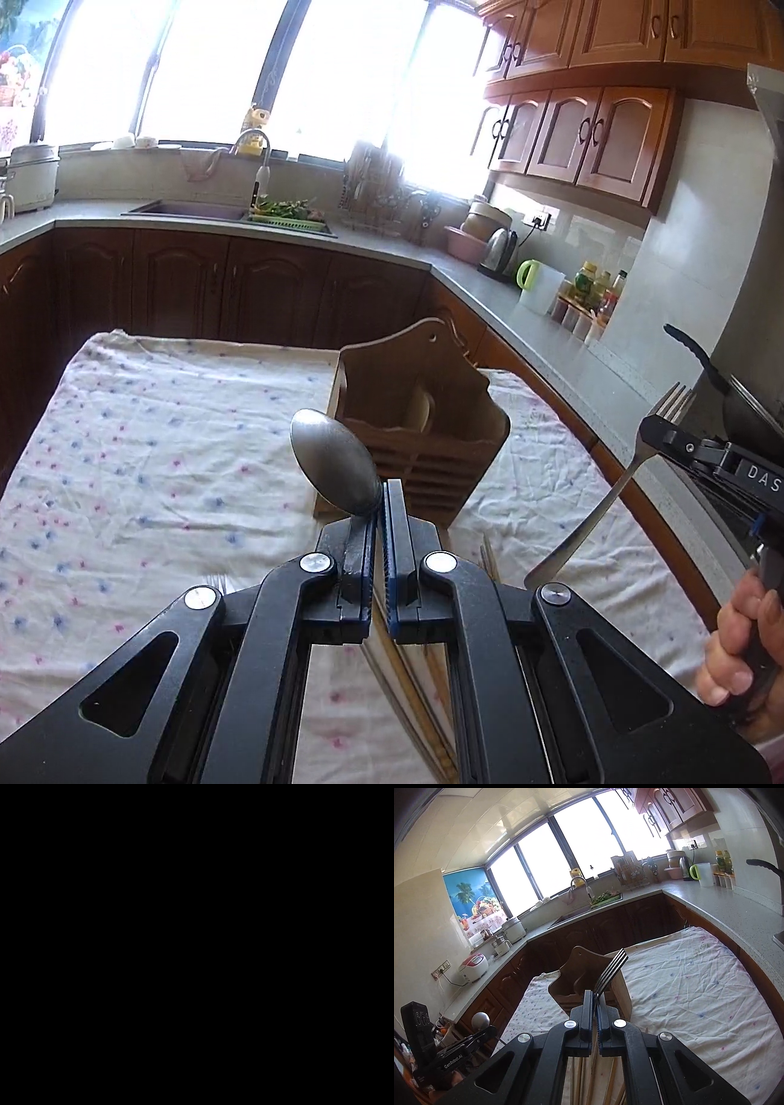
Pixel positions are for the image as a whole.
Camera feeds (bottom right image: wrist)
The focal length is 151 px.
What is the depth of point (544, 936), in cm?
145.7
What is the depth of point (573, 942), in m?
1.444
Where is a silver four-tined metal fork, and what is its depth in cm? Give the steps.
Pixel: (612, 970)
Edge pixels: (594, 996), (625, 951)
Size in pixels = sqrt((625 - 594)**2 + (996 - 951)**2) = 55 px
True size ~ 4.2 cm
Depth = focal length * true size / size in pixels = 151 * 4.2 / 55 = 11.5 cm
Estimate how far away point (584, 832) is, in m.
1.446
